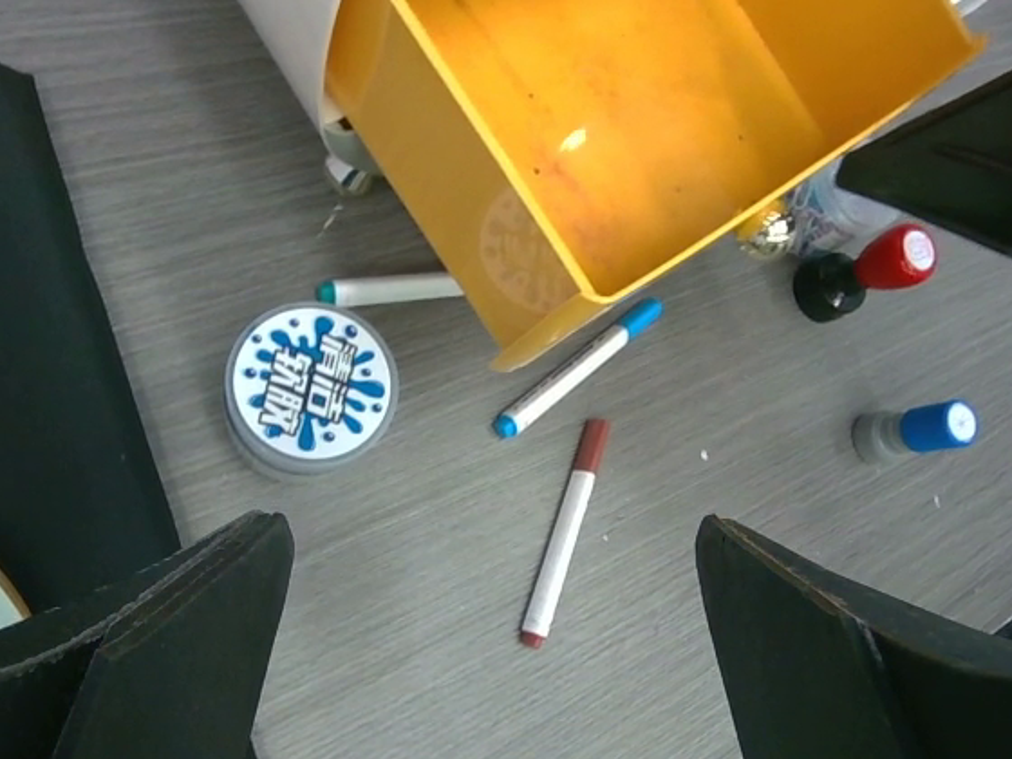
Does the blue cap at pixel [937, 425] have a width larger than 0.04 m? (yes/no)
No
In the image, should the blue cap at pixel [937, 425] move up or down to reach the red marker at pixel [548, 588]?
down
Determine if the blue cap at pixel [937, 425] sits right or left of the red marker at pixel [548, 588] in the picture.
right
